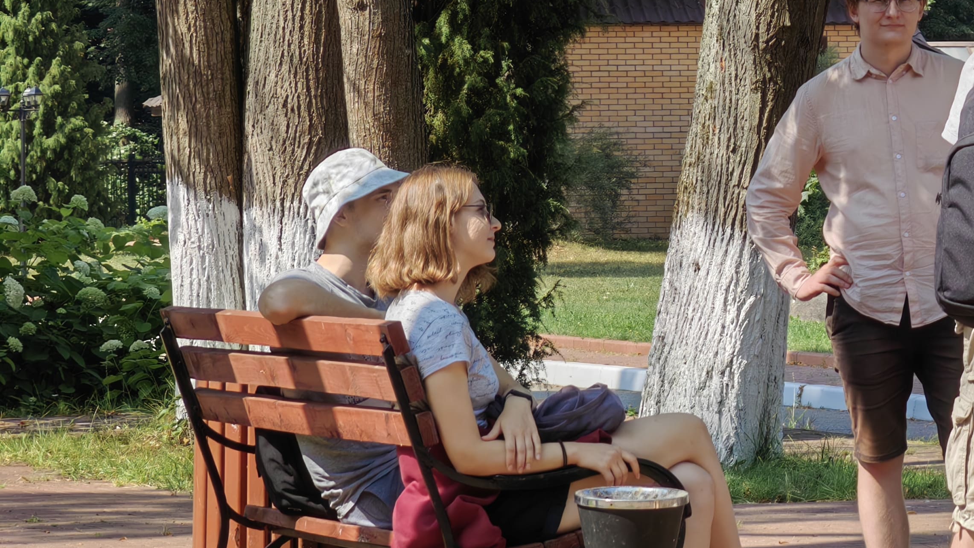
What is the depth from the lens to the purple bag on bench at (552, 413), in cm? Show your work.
Edge pixels: (479, 426), (624, 407)
Physical size across the line of sight ~ 38.1 cm
Apparent size = sqrt((624 - 479)**2 + (426 - 407)**2) = 146 px
Focal length ~ 4320 px
Distance = focal length * physical size / apparent size = 4320 * 38.1 / 146 = 1127.3 cm
